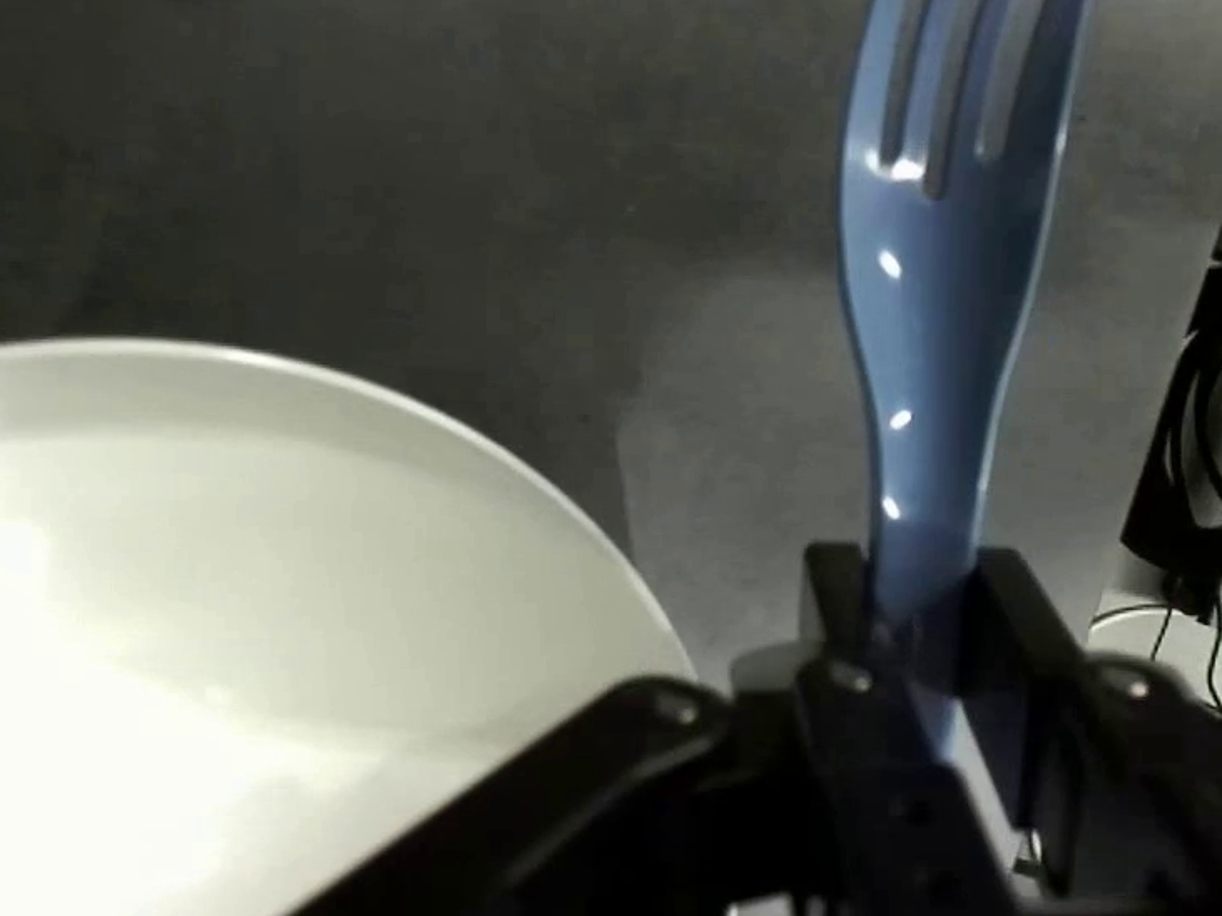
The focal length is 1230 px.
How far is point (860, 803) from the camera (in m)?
0.099
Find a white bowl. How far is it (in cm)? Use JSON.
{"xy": [109, 610], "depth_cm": 19.6}
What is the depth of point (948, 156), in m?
0.150
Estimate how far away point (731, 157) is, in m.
0.257
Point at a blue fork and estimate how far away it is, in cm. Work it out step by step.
Position in the image: (941, 243)
Edge pixels: (843, 287), (1024, 320)
Apparent span = √((1024 - 843)² + (320 - 287)²) = 184 px
Actual span ≈ 2.4 cm
Distance from the camera = focal length · actual span / apparent span = 1230 · 2.4 / 184 = 16.0 cm
